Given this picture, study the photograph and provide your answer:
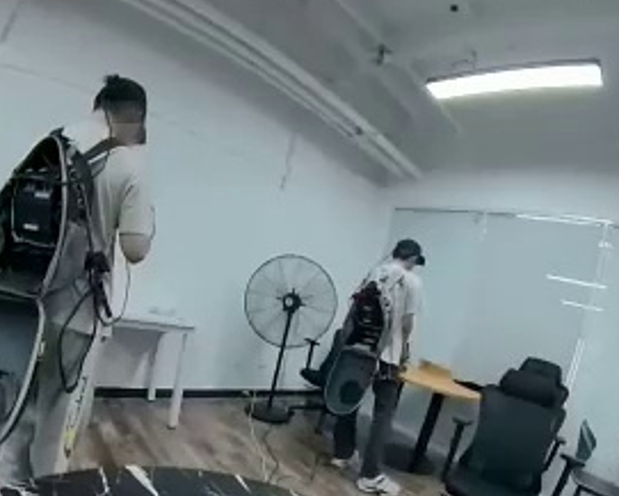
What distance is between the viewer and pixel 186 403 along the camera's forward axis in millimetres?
2435

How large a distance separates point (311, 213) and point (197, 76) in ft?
5.010

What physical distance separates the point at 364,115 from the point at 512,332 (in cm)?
250.6

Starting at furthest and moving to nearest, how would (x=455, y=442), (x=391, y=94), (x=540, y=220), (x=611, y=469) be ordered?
(x=391, y=94) → (x=540, y=220) → (x=611, y=469) → (x=455, y=442)

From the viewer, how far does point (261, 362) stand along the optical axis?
3.029 metres

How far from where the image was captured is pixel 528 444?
143.5cm

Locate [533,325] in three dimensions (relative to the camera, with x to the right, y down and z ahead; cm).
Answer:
(183.7, 54.8, 245.9)

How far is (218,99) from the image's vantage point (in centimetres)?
275.5

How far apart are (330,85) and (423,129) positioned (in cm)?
115.4

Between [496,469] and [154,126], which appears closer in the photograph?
[496,469]

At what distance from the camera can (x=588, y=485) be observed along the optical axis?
1.436 m

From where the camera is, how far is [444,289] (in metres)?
3.113

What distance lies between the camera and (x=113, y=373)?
7.203 ft

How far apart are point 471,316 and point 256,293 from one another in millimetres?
1879

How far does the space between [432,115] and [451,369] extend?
100.00 inches

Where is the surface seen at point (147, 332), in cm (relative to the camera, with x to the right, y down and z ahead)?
(-121.5, 57.9, 238.1)

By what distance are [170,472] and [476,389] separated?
2.552m

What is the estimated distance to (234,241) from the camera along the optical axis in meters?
2.861

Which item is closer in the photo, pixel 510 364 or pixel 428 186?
pixel 510 364

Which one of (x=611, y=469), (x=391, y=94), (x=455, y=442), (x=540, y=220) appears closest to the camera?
(x=455, y=442)

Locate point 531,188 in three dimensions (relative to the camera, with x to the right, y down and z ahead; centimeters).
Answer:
(196.8, -62.9, 287.0)

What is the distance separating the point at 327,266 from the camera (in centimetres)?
350.6

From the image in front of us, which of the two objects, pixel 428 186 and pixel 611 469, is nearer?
pixel 611 469
